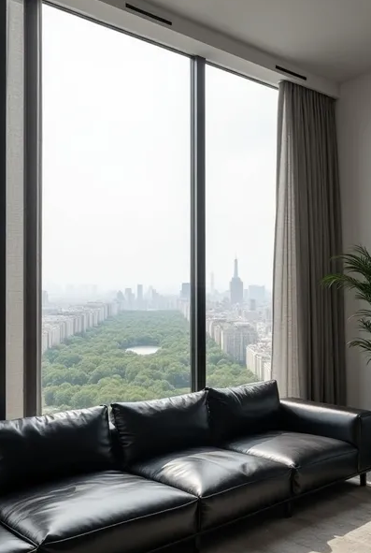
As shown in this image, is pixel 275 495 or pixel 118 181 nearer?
pixel 275 495

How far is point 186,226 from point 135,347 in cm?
98

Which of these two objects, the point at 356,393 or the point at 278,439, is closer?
the point at 278,439

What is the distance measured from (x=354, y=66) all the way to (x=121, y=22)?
2138 mm

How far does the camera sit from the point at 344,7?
3862 millimetres

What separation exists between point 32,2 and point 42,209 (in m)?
1.20

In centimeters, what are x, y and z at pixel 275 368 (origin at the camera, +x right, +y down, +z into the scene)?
(72, 74, 461)

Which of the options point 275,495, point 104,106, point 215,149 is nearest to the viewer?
point 275,495

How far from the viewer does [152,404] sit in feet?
11.3

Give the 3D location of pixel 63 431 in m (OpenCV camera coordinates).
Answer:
(-0.63, 0.80, 2.94)

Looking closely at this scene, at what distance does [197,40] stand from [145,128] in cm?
72

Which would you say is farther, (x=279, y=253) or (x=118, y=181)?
(x=279, y=253)

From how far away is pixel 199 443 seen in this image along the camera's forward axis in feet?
11.7

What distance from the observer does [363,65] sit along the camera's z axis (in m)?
4.82

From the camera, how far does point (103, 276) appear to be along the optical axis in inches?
146

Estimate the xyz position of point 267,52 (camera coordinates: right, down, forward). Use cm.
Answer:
(65, -175, 454)

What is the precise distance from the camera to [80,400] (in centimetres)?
354

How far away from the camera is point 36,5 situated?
3368mm

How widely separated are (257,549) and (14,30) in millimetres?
3096

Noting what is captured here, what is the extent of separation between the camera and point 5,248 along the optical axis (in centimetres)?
319

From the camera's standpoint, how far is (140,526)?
96.4 inches

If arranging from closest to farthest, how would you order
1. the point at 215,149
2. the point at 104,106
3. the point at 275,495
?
the point at 275,495 < the point at 104,106 < the point at 215,149

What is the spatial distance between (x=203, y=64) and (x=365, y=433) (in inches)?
114
